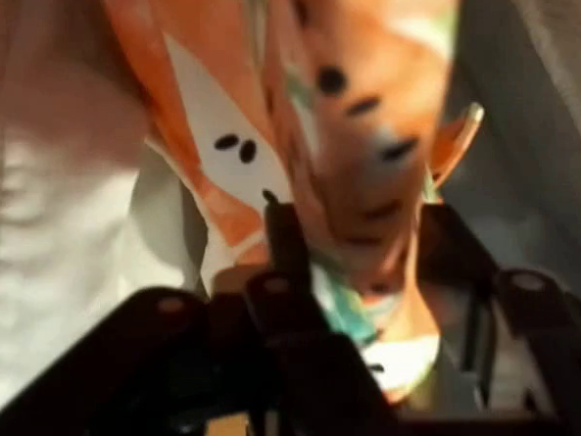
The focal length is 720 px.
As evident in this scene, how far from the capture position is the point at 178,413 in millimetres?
120

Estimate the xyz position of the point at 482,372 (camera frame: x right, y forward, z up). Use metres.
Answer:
(0.035, 0.138, -0.028)

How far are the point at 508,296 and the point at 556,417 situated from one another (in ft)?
0.12

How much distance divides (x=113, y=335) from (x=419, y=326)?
8.1 centimetres

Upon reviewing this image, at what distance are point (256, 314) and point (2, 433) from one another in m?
0.04

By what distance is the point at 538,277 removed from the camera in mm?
135

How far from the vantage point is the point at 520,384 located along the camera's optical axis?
0.11 metres

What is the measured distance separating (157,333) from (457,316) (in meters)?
0.06

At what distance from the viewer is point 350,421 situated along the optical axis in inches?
3.49

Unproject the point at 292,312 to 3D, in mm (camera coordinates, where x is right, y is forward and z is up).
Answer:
(0, 121, -15)

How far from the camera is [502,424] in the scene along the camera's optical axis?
10.0 cm

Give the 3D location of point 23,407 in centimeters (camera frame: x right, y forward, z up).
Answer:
(-3.6, 9.5, -2.5)

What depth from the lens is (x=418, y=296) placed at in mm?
165

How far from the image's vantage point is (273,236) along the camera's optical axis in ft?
0.50

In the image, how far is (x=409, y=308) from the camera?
16.2cm

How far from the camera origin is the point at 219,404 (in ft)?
0.40
